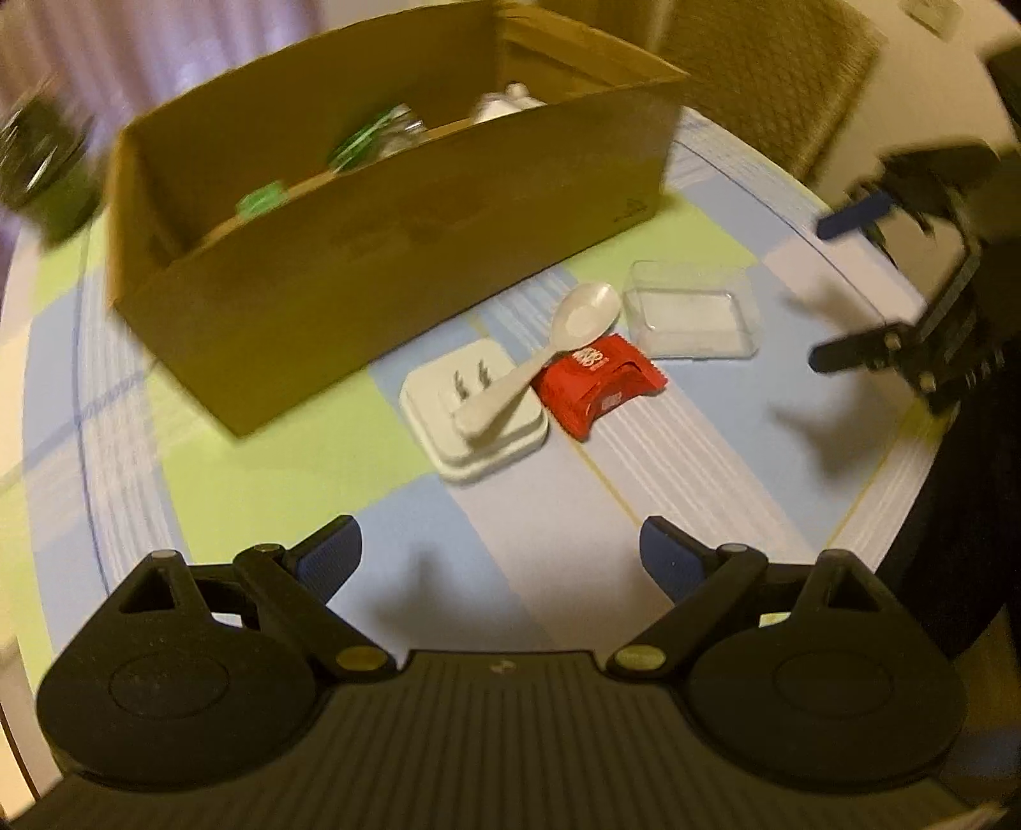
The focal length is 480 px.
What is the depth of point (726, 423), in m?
0.264
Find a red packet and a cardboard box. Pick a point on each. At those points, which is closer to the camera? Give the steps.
Red packet: at (590, 382), depth ≈ 24.8 cm
Cardboard box: at (271, 306), depth ≈ 19.2 cm
Compare the depths: 19.2 < 24.8
Closer to the camera: cardboard box
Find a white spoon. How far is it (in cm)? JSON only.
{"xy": [590, 309], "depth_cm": 28.6}
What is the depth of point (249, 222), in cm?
15.2
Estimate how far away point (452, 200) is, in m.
0.212
